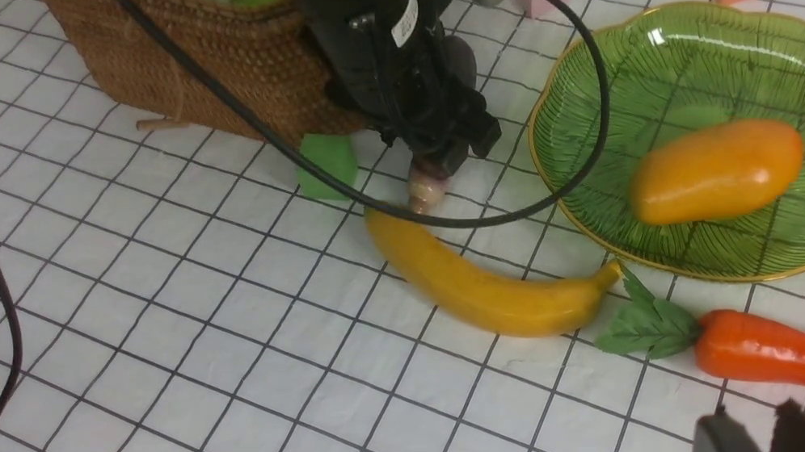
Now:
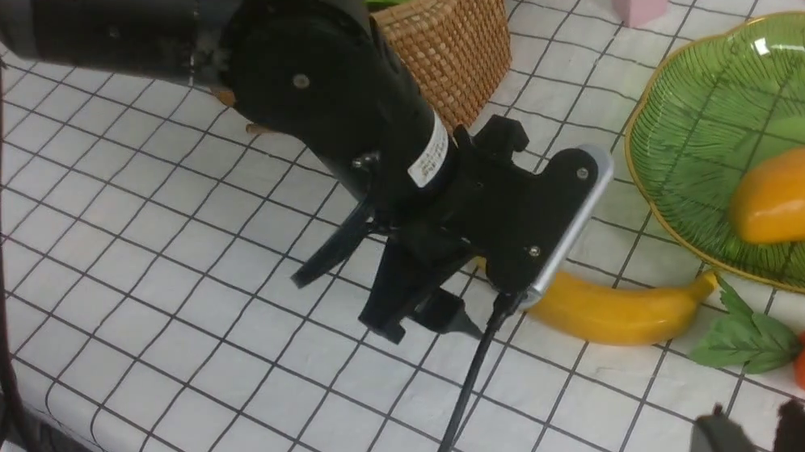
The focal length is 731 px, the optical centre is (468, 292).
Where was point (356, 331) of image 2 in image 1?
[261, 334]
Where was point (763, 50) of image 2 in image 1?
[660, 40]
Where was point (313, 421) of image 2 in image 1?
[217, 430]
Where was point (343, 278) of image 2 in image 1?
[245, 280]
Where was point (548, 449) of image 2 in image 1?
[461, 445]
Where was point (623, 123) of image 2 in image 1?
[527, 114]
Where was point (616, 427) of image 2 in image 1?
[527, 418]
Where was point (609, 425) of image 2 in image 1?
[521, 417]
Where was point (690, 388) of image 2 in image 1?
[598, 376]
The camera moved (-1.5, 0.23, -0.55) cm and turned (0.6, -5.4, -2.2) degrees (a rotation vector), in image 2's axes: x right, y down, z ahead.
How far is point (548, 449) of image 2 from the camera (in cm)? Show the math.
Match in image 1: (461, 445)
Lens distortion: small
With the camera's turn undone = (461, 445) rotated by (-0.6, 5.4, 2.2) degrees = (524, 454)
Shift in x = 524 - 548 = -24 px
Pixels from centre = 524 - 468 = 56 px
Depth = (focal length * move right - pixels from centre * move ahead) / shift = (731 * (-1.5) - 56 * (-0.55)) / (-24) = (-1096.5 - (-30.8)) / (-24) = -1065.7 / (-24) = 44.4 cm
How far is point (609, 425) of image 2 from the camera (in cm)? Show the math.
Match in image 1: (521, 417)
Lens distortion: small
With the camera's turn undone = (521, 417) rotated by (-0.6, 5.4, 2.2) degrees = (586, 430)
Shift in x = 586 - 609 = -23 px
Pixels from centre = 586 - 468 = 118 px
Depth = (focal length * move right - pixels from centre * move ahead) / shift = (731 * (-1.5) - 118 * (-0.55)) / (-23) = (-1096.5 - (-64.9)) / (-23) = -1031.6 / (-23) = 44.9 cm
